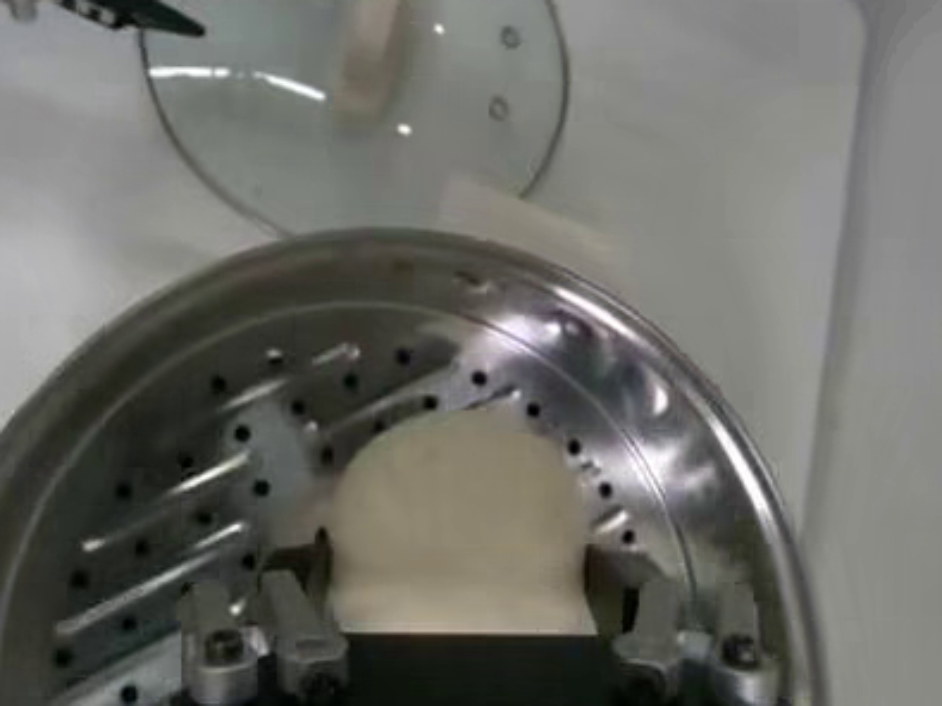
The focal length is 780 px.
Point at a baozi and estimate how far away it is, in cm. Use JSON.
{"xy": [444, 523], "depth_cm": 22.8}
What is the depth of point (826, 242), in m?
0.570
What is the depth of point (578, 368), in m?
0.315
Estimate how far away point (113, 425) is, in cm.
29.3
